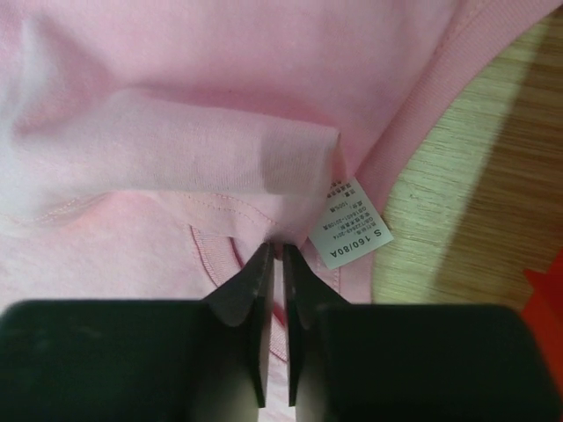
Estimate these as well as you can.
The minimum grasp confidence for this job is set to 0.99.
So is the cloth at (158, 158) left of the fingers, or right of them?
left

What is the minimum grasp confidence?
The minimum grasp confidence is 0.99.

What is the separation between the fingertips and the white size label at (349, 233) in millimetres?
33 millimetres

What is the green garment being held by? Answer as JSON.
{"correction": "the garment is pink, not green", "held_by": "black gripper fingers"}

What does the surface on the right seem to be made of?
Wood, or a wood-look material

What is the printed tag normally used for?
Showing garment size and details

